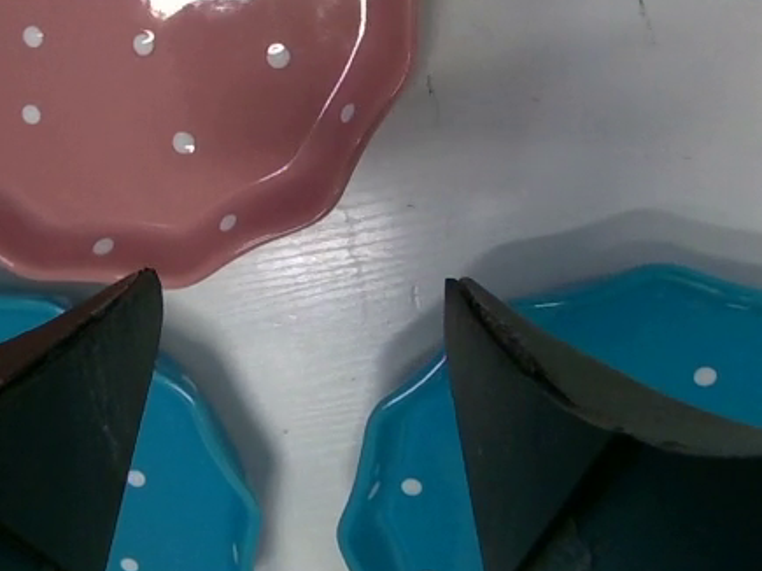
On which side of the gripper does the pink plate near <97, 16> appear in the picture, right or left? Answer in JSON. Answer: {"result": "left"}
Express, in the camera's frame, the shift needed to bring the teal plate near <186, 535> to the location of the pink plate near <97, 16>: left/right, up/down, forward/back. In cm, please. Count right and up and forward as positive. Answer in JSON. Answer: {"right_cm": -1.5, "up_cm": 18.4, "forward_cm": -5.6}
